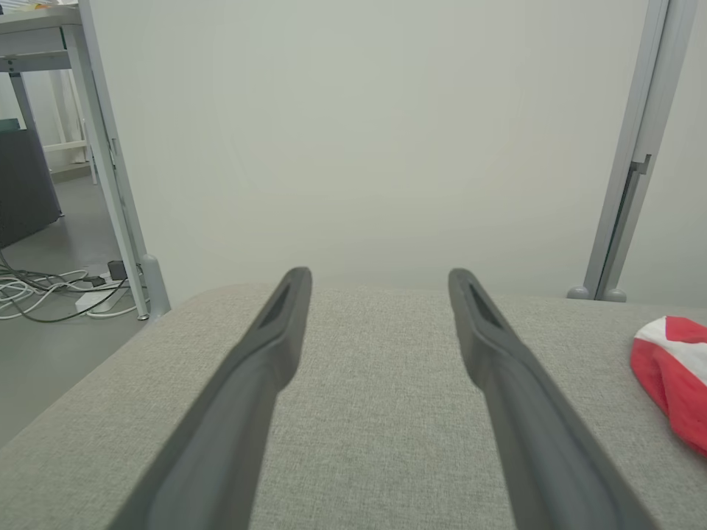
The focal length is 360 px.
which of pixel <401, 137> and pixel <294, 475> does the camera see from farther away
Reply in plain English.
Of the two, pixel <401, 137> and pixel <294, 475>, the farther is pixel <401, 137>.
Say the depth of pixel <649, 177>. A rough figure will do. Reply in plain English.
In camera coordinates, pixel <649, 177> has a depth of 0.56 metres.
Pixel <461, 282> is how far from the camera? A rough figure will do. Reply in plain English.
The camera depth at pixel <461, 282> is 0.09 metres.
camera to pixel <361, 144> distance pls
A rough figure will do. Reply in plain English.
In this image, the depth of pixel <361, 144> is roughly 0.67 metres.
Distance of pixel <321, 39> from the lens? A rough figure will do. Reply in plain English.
Along the camera's viewing axis, pixel <321, 39> is 0.61 metres out.
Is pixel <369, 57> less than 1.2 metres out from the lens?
yes
